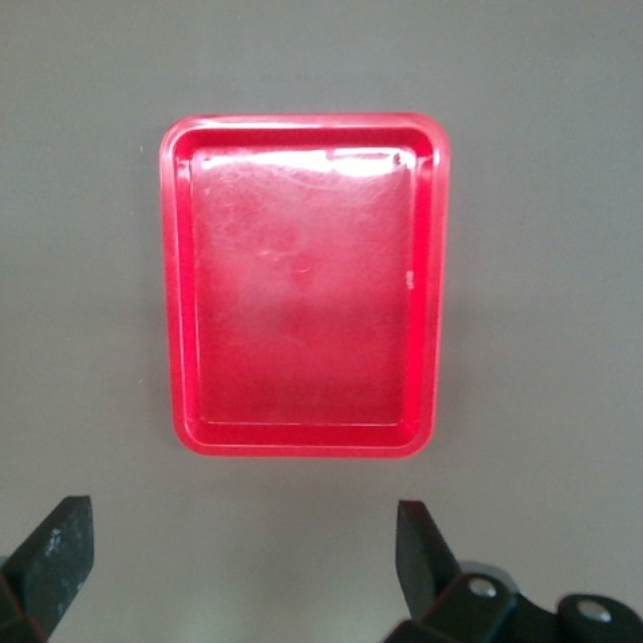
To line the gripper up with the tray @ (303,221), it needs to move 0.03 metres to the right.
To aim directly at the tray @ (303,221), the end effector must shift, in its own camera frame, up.
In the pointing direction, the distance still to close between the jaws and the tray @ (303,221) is 0.36 metres.
